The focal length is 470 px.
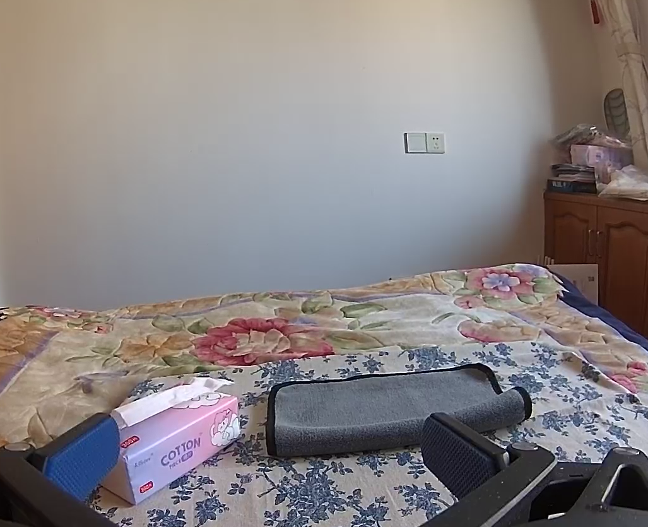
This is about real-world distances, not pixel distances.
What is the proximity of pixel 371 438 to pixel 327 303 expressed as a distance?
62.4 cm

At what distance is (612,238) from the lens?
150.8 centimetres

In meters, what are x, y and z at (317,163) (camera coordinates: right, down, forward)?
(-0.023, -0.394, 1.824)

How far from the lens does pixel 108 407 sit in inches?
23.71

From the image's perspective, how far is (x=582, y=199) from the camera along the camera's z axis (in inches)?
66.03

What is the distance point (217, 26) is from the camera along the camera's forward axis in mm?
1672

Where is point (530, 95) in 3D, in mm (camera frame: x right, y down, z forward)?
(941, -766, 1882)

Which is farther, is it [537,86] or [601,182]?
[537,86]

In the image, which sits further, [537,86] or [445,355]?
[537,86]

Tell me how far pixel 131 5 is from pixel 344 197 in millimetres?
1195

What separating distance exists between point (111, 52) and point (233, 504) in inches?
71.75

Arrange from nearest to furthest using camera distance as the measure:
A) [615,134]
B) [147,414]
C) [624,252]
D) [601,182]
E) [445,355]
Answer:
[147,414], [445,355], [624,252], [601,182], [615,134]

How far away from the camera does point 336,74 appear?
1.771 meters

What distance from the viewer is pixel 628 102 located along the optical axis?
155.8cm

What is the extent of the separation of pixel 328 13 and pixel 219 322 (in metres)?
1.387

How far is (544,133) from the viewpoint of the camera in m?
1.917

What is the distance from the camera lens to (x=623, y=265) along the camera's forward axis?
4.787 ft

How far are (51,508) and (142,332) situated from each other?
0.932 meters

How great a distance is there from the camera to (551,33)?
6.044ft

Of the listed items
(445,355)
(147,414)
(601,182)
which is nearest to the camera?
(147,414)

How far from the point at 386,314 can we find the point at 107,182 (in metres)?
1.296

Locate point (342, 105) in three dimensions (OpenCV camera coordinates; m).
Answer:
(0.082, -0.629, 1.797)

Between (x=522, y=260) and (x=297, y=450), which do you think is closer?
(x=297, y=450)
